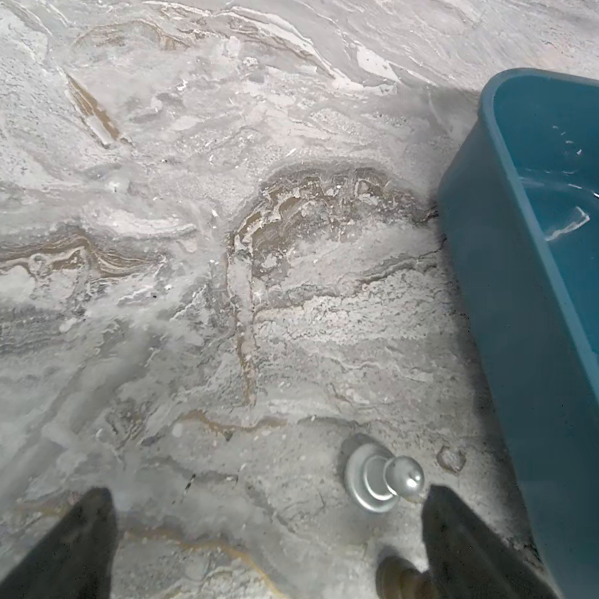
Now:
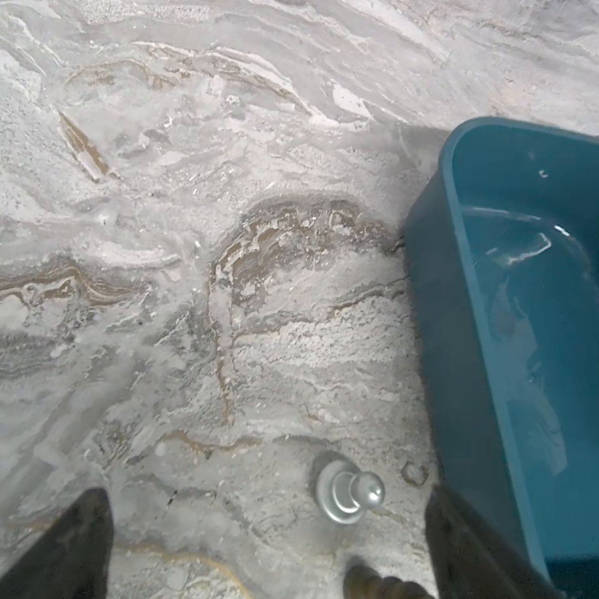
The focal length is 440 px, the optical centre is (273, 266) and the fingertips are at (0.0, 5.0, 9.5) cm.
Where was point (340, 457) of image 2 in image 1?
[371, 440]
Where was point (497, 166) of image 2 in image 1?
[537, 127]
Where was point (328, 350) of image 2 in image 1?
[356, 326]
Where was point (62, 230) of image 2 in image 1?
[70, 198]
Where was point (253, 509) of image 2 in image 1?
[278, 495]
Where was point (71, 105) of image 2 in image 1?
[79, 66]
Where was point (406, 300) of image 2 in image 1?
[439, 274]
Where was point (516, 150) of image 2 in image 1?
[558, 105]
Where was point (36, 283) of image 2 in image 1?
[43, 253]
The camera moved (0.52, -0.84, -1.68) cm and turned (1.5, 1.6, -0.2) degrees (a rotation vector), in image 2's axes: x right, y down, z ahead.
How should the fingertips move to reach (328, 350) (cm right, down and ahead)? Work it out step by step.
In image 1: (356, 326)
Lens distortion: small
Without the rotation = (356, 326) rotated by (-1.5, -1.6, 0.2) degrees = (343, 338)
Parallax in x = 343 - 328 = 15 px
Pixels from centre = 343 - 273 = 70 px
Depth = (focal length × move right - pixels from centre × move ahead) / parallax = (440 × 0.52 - 70 × (-1.68)) / 15 = (228.8 - (-117.6)) / 15 = 346.4 / 15 = 23.1 cm
Right of the camera ≈ 2.9 cm
Down from the camera ≈ 4.2 cm
Offset = (right, down, depth) - fingertips = (2.9, 4.2, 23.1) - (0.0, 5.0, 9.5) = (2.9, -0.8, 13.6) cm
If I closed now, would that point be between the fingertips? no
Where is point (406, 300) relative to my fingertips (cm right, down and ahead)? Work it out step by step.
In image 1: (439, 274)
Lens distortion: small
Without the rotation = (439, 274) rotated by (-1.5, -1.6, 0.2) degrees = (425, 286)
Parallax in x = 425 - 406 = 19 px
Pixels from centre = 425 - 273 = 152 px
Depth = (focal length × move right - pixels from centre × move ahead) / parallax = (440 × 0.52 - 152 × (-1.68)) / 19 = (228.8 - (-255.36)) / 19 = 484.16 / 19 = 25.5 cm
Right of the camera = (x - centre x) × depth / focal length = (406 - 273) × 25.5 / 440 = 7.7 cm
Down from the camera = (y - centre y) × depth / focal length = (300 - 266) × 25.5 / 440 = 2.0 cm
Offset = (right, down, depth) - fingertips = (7.7, 2.0, 25.5) - (0.0, 5.0, 9.5) = (7.7, -3.0, 16.0) cm
If I closed now, would that point be between the fingertips? no
